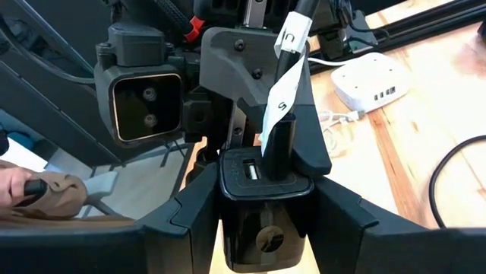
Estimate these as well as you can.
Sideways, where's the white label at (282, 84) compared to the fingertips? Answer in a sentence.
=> The arm's lateral step to align the jaws with the white label at (282, 84) is 4 mm to the right.
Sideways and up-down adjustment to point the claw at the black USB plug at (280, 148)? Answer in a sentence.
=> The sideways and vertical offset from the gripper's axis to the black USB plug at (280, 148) is 3 mm to the right and 22 mm up.
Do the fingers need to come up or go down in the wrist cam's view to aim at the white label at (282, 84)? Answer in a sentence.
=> Pointing the TCP at the white label at (282, 84) means moving it in the image up.
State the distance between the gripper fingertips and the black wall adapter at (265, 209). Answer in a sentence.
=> The black wall adapter at (265, 209) lies roughly 28 mm from the fingertips.
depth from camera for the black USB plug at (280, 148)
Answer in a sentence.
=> The distance from the camera to the black USB plug at (280, 148) is 85 mm.
